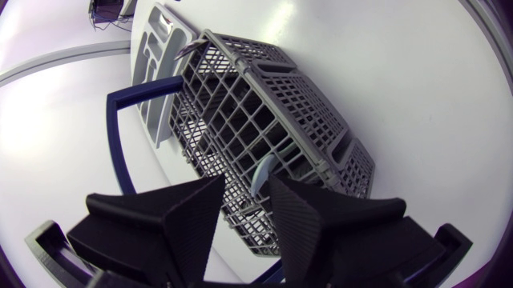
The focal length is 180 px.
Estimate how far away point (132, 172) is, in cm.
61.2
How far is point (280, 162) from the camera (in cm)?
13.1
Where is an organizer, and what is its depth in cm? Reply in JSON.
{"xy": [252, 113], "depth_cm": 14.3}
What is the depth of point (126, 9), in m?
0.78
